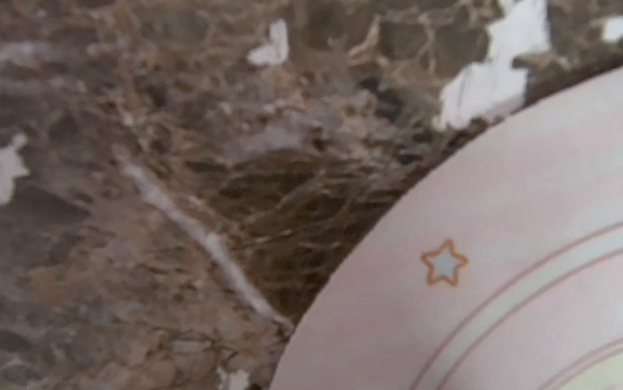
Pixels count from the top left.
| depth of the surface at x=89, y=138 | 8 cm |
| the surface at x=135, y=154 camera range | 8 cm |
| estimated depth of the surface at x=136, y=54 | 7 cm |
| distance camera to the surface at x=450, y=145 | 8 cm |
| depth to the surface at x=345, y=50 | 7 cm |
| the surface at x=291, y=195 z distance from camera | 8 cm |
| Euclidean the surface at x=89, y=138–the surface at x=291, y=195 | 3 cm |
